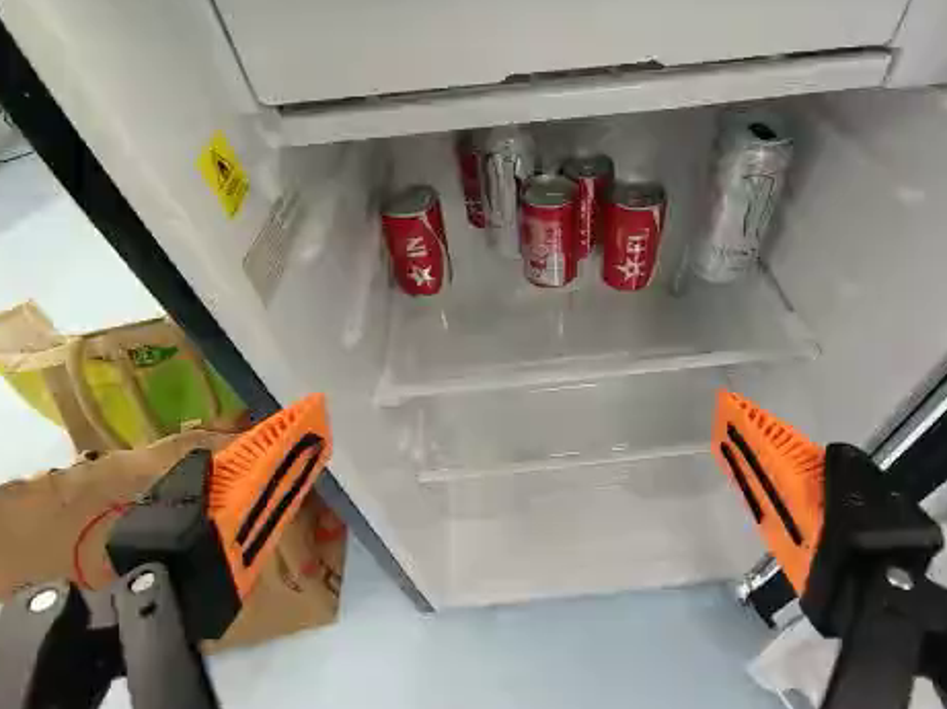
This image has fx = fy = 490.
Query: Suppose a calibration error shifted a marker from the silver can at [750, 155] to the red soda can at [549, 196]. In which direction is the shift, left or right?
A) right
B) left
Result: B
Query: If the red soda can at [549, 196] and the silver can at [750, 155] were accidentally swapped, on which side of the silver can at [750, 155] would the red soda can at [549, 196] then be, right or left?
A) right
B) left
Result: A
